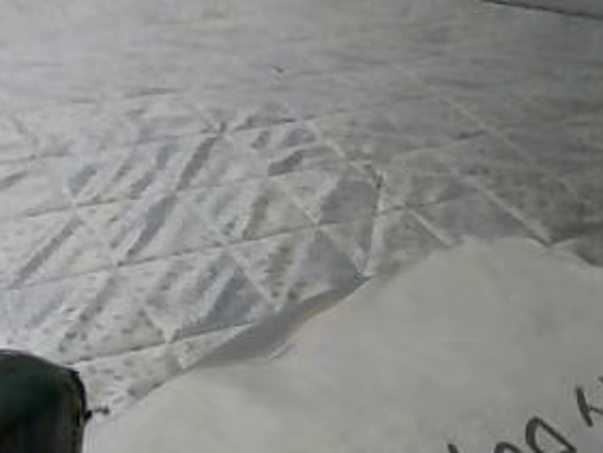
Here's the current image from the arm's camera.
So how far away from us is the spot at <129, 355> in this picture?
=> 0.610 meters.
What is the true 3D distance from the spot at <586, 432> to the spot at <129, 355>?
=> 0.345 meters.
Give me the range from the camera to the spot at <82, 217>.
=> 0.739 meters.
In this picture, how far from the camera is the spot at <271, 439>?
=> 0.352 meters.
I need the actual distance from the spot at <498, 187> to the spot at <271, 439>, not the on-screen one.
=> 0.546 meters.
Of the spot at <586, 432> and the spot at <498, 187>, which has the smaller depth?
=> The spot at <586, 432>.
